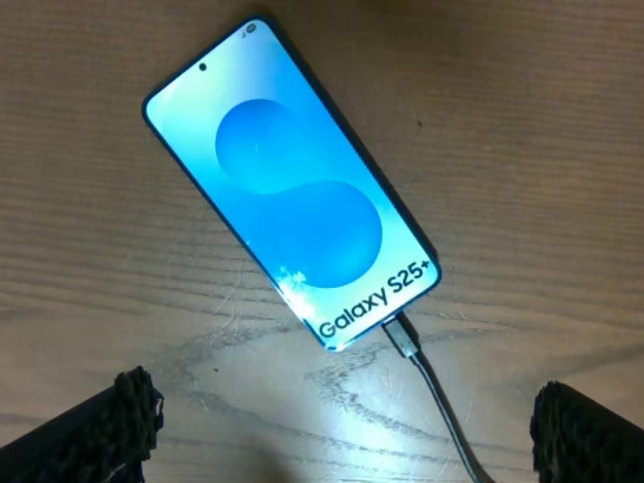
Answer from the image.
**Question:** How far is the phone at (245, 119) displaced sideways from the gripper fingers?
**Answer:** Left 4.7 centimetres.

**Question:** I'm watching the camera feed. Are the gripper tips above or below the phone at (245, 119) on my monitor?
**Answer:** Below.

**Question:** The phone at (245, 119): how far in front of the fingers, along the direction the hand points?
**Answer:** 14.6 centimetres.

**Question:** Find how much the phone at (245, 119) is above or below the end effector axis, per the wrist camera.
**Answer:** Up 3.4 centimetres.

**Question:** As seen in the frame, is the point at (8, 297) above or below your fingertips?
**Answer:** Above.

